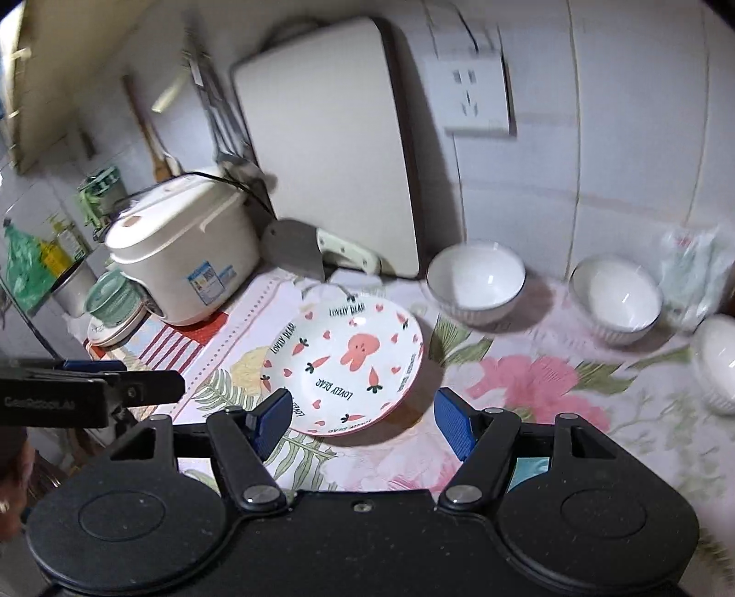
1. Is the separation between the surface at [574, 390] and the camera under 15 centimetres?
no
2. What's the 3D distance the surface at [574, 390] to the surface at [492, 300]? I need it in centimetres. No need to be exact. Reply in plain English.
distance from the surface at [574, 390] to the surface at [492, 300] is roughly 16 centimetres
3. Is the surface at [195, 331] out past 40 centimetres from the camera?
yes
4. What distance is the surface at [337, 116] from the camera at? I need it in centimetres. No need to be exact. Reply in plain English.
The distance from the camera to the surface at [337, 116] is 38 centimetres.
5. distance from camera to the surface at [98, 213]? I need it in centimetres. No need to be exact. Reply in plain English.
Looking through the camera, the surface at [98, 213] is about 86 centimetres away.
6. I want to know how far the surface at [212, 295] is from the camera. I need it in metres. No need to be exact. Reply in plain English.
The z-distance from the camera to the surface at [212, 295] is 0.54 metres.
